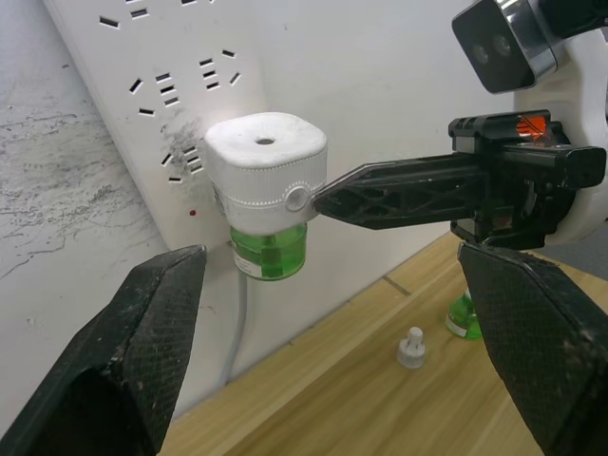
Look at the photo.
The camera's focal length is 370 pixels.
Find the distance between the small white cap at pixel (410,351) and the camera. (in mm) around 358mm
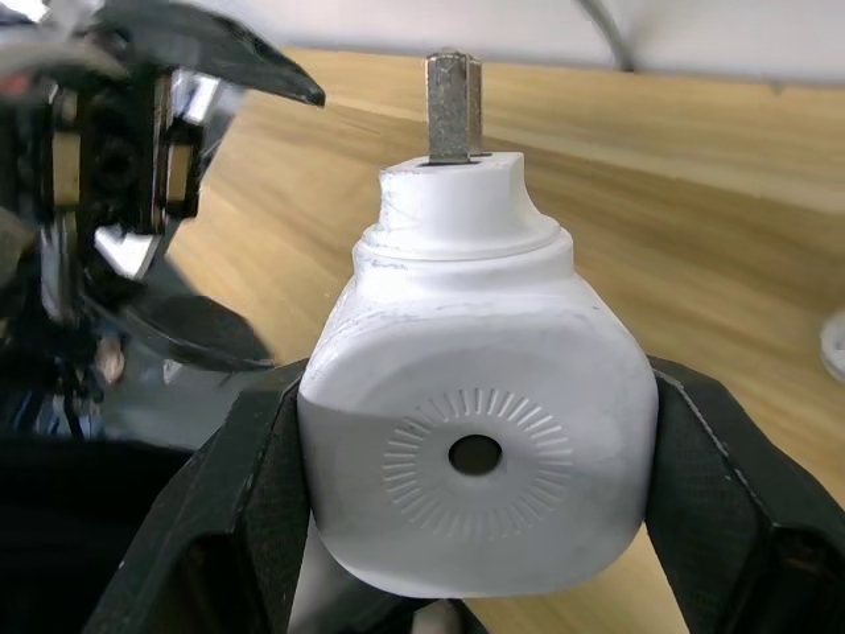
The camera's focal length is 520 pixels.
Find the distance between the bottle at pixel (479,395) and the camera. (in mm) around 76mm
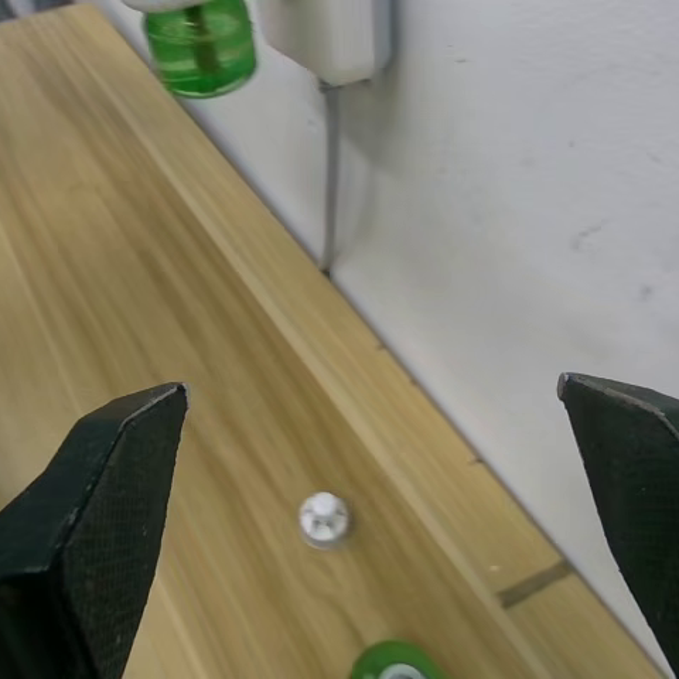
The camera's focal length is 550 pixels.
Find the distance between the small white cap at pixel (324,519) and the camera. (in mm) around 290mm
